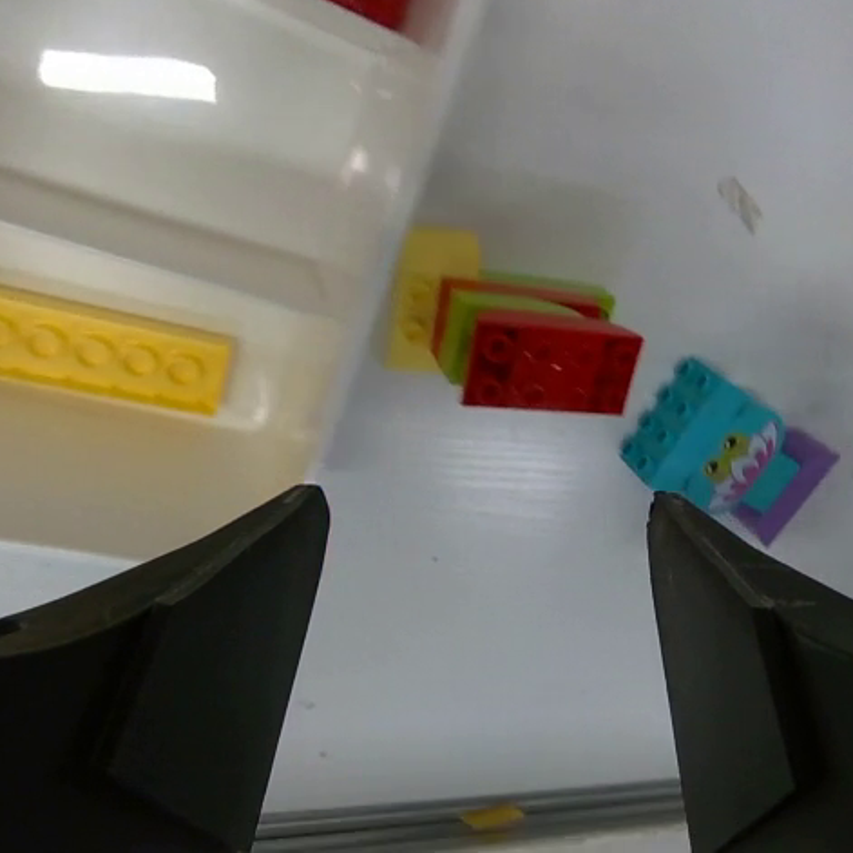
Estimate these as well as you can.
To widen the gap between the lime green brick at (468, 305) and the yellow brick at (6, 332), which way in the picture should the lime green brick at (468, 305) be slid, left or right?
Right.
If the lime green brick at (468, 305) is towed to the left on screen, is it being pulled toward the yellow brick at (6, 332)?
Yes.
